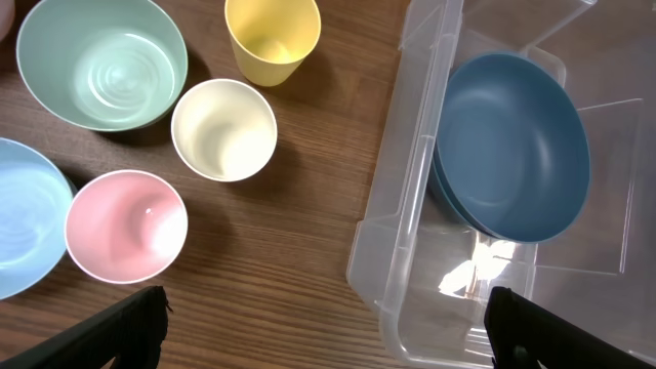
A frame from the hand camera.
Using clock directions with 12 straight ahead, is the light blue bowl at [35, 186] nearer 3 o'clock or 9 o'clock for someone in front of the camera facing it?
3 o'clock
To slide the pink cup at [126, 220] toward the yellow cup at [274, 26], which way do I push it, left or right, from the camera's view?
right
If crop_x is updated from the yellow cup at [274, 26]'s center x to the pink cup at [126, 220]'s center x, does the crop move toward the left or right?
left
